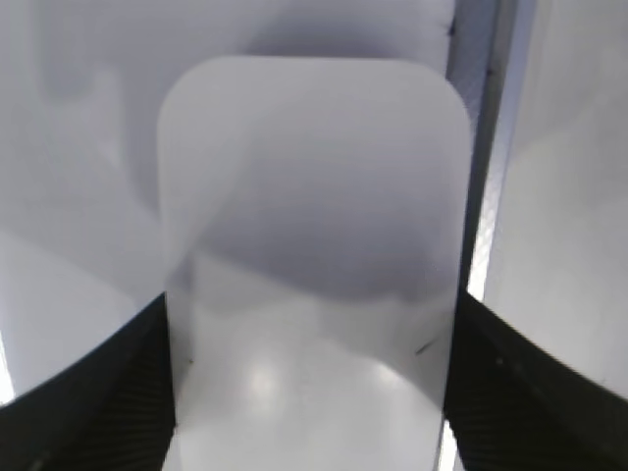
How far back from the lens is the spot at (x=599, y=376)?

154 mm

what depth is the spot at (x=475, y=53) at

112 mm

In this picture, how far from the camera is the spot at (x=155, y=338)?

94 mm

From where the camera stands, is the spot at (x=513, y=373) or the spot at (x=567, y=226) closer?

the spot at (x=513, y=373)

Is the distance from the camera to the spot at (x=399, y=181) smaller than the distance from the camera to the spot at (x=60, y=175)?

yes

